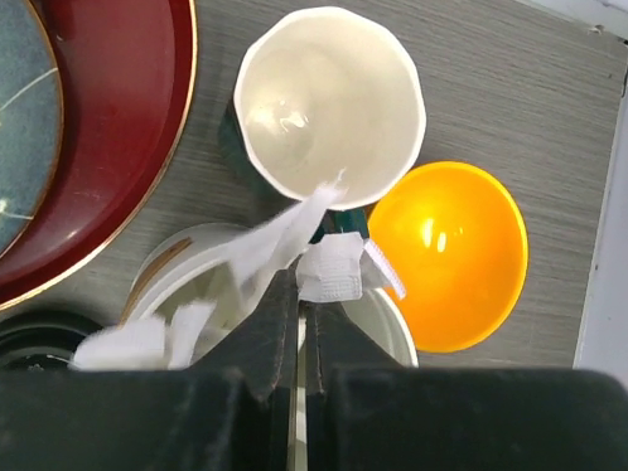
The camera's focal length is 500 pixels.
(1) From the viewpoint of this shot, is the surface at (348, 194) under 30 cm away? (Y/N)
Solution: Y.
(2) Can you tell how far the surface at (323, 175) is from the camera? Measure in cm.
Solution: Around 27.2 cm.
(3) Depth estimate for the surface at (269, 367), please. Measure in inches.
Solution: Around 3.1 in.
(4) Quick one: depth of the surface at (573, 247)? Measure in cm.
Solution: Around 38.9 cm.
